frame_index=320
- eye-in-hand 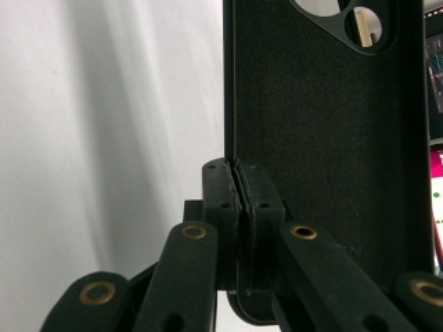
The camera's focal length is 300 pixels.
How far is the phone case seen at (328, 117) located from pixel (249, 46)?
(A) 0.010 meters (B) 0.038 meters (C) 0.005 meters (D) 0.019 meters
B

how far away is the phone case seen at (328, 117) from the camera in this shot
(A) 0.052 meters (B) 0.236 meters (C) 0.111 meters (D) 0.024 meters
C

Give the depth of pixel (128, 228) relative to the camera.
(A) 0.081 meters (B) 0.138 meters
B

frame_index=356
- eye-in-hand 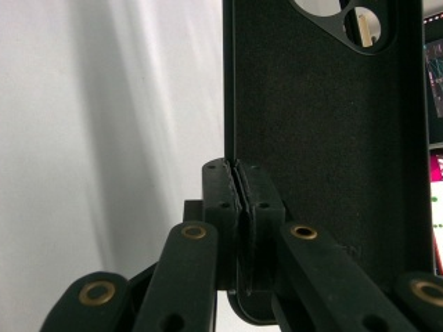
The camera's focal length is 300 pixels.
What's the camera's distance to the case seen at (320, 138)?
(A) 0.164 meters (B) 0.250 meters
A

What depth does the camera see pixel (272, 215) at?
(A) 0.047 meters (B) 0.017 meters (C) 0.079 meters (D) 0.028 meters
C

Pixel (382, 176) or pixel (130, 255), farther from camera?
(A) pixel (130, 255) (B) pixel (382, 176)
B

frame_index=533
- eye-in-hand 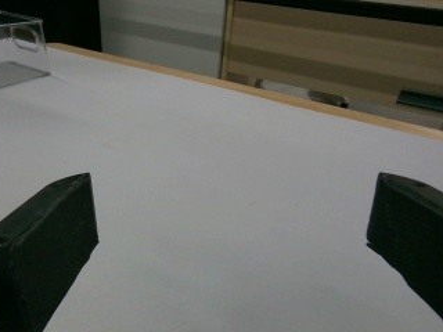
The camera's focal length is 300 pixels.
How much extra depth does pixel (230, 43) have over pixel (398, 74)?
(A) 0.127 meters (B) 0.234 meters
B

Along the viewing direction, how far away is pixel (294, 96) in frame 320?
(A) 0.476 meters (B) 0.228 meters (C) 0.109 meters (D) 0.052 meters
C

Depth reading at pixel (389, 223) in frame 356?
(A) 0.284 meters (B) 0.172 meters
B

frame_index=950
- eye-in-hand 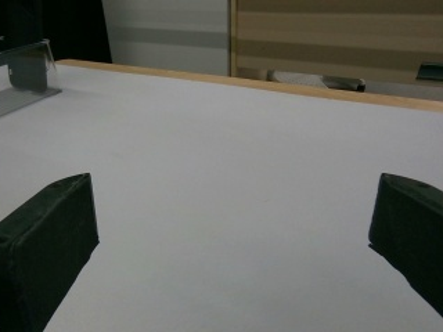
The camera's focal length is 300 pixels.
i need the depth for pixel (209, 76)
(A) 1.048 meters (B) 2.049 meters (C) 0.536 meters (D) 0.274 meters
C

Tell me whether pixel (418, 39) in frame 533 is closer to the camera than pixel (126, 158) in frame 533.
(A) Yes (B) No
B

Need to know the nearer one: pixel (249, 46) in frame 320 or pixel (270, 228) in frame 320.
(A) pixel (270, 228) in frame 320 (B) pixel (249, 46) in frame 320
A

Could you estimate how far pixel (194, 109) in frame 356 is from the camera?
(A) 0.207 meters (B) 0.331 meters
A

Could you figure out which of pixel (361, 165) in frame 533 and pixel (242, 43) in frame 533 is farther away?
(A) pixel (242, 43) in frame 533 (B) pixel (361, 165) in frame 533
A

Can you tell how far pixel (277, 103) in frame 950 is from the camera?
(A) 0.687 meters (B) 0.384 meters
B

